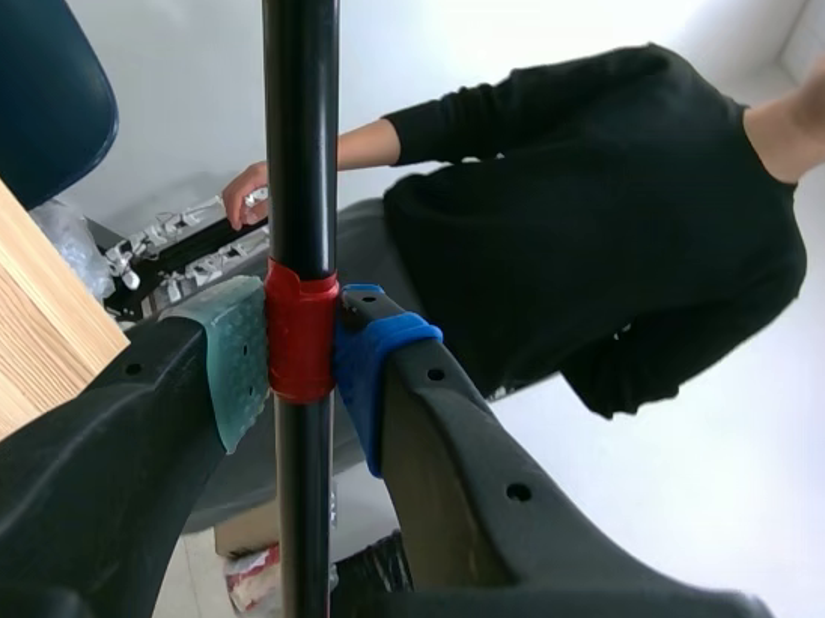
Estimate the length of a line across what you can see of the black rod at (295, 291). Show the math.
Physical span ≈ 1.4 cm
Edge pixels: (265, 291), (337, 291)
Apparent span = 337 − 265 = 72 px
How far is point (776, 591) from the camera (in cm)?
175.0
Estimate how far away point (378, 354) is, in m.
0.10
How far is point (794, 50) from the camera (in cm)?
209.7
